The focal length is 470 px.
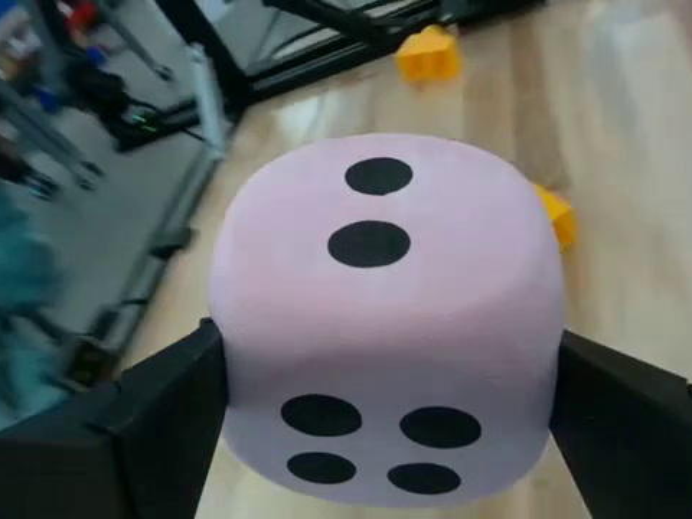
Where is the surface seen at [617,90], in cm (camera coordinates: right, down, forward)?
(21.5, -13.4, 37.2)

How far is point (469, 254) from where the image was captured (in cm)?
8.9

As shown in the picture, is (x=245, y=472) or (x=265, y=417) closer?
(x=265, y=417)

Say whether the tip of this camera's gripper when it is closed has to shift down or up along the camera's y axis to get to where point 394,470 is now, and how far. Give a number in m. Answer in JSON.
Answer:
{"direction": "down", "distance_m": 0.030}

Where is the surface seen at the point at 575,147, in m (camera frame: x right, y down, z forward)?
(0.173, -0.084, 0.355)

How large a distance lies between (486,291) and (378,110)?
46.3 cm

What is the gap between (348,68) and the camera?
60.6 centimetres

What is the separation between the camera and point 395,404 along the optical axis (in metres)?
0.092

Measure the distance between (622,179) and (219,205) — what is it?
15.83 inches

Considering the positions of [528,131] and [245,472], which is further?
[528,131]

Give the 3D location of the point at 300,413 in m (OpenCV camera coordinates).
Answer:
(-0.009, 0.032, 0.098)

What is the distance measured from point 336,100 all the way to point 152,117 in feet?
1.190

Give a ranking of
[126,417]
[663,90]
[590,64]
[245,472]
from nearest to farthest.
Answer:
[126,417] → [245,472] → [663,90] → [590,64]

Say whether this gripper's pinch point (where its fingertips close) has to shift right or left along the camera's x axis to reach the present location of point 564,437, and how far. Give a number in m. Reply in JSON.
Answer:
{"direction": "right", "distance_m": 0.034}

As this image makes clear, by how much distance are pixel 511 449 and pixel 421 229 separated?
50 millimetres

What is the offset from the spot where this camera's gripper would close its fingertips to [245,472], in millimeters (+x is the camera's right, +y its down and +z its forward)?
(-76, 122, 200)

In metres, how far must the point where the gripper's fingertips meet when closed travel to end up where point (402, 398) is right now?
0.020

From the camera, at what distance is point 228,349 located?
94 mm

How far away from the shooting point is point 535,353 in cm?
8.7

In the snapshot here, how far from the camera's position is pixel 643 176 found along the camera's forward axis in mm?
313

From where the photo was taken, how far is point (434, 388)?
8.8 cm

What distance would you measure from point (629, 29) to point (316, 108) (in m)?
0.332

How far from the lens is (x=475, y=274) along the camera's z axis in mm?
86

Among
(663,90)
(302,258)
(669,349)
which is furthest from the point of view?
(663,90)

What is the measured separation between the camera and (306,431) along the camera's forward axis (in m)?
0.102

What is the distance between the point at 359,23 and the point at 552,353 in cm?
56.0

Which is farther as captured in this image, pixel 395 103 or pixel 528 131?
pixel 395 103
